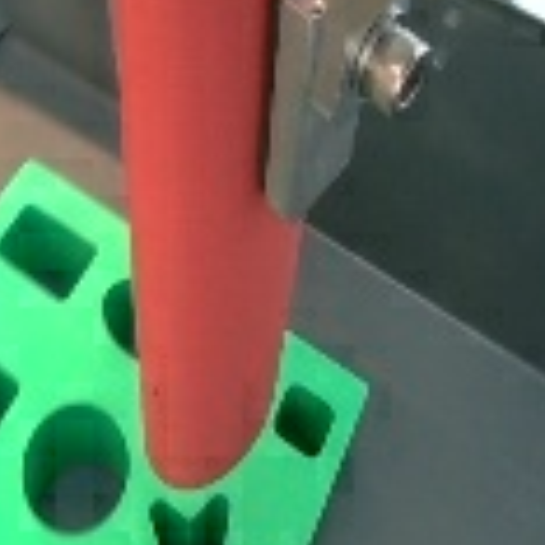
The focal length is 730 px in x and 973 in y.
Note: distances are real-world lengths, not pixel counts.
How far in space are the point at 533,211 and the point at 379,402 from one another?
0.122 metres

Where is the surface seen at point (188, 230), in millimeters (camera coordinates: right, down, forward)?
(-18, -7, 153)

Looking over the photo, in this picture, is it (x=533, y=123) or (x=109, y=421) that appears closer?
(x=109, y=421)

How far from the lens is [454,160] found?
444 millimetres

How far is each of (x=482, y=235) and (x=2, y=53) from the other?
36.4 cm

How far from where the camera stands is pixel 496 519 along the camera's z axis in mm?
426

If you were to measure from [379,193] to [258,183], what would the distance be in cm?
33.2

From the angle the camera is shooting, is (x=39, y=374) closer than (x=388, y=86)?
No

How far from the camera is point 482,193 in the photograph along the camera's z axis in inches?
17.50

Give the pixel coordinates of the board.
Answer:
[300, 440]

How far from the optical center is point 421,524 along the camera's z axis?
41.9 cm

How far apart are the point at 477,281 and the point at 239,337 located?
0.319m

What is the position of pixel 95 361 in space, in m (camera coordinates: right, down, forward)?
(-0.095, 0.035, 0.382)

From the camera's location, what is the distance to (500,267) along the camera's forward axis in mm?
459

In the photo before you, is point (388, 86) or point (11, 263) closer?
point (388, 86)

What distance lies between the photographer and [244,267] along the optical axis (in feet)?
0.538

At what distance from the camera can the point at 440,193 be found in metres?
0.456

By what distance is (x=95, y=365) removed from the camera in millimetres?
380
